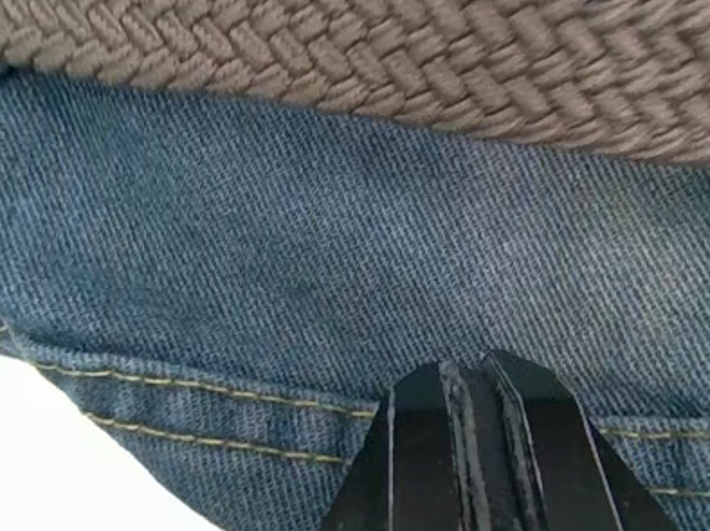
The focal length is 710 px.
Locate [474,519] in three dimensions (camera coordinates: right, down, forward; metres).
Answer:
(0.011, 0.023, 0.063)

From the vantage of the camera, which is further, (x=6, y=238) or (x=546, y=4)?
(x=6, y=238)

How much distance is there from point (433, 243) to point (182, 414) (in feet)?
0.147

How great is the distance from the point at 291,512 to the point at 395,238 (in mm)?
42

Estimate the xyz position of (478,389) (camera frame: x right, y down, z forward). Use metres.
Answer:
(0.014, 0.014, 0.079)

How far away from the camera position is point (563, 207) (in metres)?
0.095

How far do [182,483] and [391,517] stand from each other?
54mm

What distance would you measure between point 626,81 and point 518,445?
0.043 meters

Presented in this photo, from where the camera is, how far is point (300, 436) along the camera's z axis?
0.102 meters

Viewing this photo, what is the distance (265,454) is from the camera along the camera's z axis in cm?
10.3

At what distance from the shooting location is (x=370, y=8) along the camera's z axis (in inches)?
3.29

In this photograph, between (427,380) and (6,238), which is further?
(6,238)

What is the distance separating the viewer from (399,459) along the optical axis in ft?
0.225

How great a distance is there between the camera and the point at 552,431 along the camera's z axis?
0.070 m

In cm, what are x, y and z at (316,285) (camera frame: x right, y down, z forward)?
(-0.6, 0.3, 10.4)

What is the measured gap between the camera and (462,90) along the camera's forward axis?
0.085 metres

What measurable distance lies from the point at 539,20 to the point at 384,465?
0.052m

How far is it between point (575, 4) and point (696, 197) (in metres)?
0.031

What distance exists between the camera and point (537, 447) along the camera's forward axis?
0.068 metres

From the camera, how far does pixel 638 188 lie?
0.298 ft
